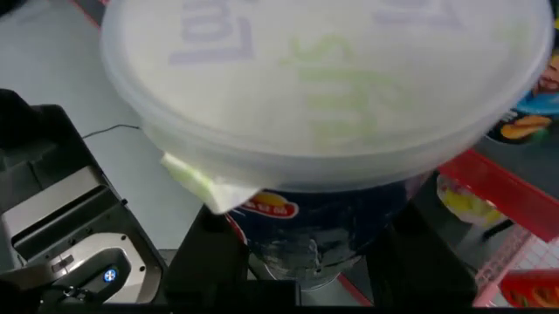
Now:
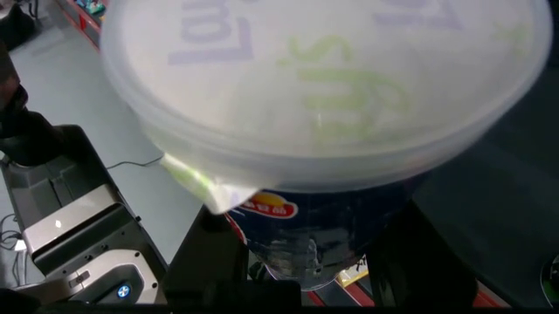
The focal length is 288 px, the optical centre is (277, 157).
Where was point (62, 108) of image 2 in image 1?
[53, 76]
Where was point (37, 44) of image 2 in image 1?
[23, 12]
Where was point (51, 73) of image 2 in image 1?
[40, 41]
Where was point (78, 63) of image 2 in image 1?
[67, 31]
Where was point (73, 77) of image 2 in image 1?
[63, 45]
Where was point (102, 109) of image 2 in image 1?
[94, 76]
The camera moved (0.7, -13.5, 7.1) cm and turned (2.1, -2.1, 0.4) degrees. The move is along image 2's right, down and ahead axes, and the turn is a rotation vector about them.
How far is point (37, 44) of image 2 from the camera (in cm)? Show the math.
In image 1: (23, 12)
Lens distortion: small
Without the rotation = (23, 12) rotated by (-2.1, 2.1, -0.4) degrees = (44, 31)
Shift in y = 31 − 44 = -13 px
Pixels from centre = 31 − 157 = -126 px
Depth = (focal length × move down − pixels from centre × move ahead) ÷ shift = (288 × (-13.5) − (-126) × 7.1) ÷ (-13) = (-3888 − (-894.6)) ÷ (-13) = -2993.4 ÷ (-13) = 230.3 cm
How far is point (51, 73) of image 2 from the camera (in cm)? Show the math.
In image 1: (40, 41)
Lens distortion: small
Without the rotation = (40, 41) rotated by (-2.1, 2.1, -0.4) degrees = (59, 58)
Shift in y = 58 − 73 = -15 px
Pixels from centre = 58 − 157 = -99 px
Depth = (focal length × move down − pixels from centre × move ahead) ÷ shift = (288 × (-13.5) − (-99) × 7.1) ÷ (-15) = (-3888 − (-702.9)) ÷ (-15) = -3185.1 ÷ (-15) = 212.3 cm
